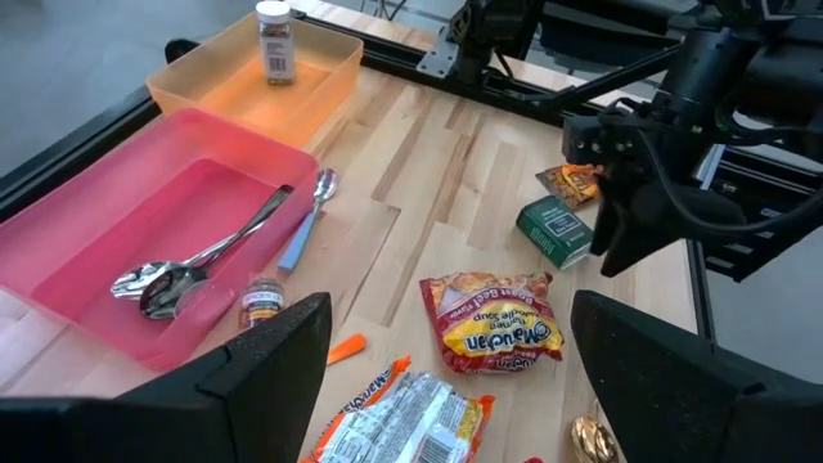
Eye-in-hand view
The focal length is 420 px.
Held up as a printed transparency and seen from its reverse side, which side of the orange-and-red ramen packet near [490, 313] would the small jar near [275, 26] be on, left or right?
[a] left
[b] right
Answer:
b
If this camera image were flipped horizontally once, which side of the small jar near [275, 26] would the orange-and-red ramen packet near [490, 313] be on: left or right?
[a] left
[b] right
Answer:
a
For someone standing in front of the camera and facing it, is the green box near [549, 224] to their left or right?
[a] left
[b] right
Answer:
a
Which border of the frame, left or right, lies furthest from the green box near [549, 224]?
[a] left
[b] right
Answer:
a
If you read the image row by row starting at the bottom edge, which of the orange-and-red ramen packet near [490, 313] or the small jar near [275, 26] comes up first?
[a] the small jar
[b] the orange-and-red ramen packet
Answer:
b
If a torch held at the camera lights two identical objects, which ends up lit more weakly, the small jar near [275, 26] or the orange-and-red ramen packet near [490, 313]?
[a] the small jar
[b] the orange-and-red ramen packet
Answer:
a
